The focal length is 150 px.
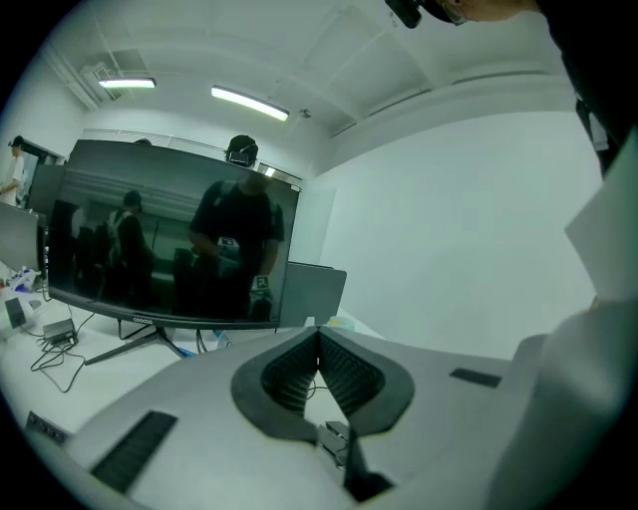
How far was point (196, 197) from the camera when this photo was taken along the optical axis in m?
0.237

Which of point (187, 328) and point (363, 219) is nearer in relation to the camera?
point (187, 328)

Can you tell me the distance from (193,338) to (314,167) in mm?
3223

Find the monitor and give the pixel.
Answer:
(168, 239)

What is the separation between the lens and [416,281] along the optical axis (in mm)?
1104

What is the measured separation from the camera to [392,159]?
142.5 cm

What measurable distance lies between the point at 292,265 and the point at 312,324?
24.8cm

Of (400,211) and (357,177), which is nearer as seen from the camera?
(400,211)

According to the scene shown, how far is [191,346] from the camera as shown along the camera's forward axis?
25.9 cm

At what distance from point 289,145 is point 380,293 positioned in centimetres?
293.8

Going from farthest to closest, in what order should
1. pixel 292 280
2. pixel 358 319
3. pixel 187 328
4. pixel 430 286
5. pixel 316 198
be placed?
pixel 316 198 > pixel 358 319 > pixel 430 286 > pixel 292 280 > pixel 187 328

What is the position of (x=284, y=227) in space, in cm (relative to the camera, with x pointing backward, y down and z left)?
(-34.8, -6.2, 8.1)

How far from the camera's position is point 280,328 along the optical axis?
1.618 feet

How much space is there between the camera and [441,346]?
82.1 cm

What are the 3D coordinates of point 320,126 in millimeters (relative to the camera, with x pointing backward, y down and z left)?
(-2638, -2732, -36)

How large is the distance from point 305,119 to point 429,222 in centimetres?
312.8

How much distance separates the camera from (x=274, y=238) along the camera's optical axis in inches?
13.24

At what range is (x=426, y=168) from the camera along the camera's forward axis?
1.107 m
